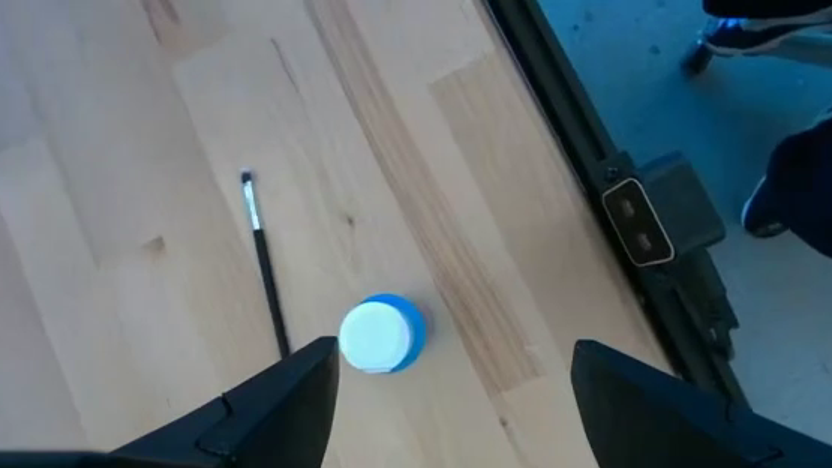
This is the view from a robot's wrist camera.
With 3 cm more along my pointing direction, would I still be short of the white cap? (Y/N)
Y

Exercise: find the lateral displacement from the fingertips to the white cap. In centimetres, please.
left: 2.2 cm

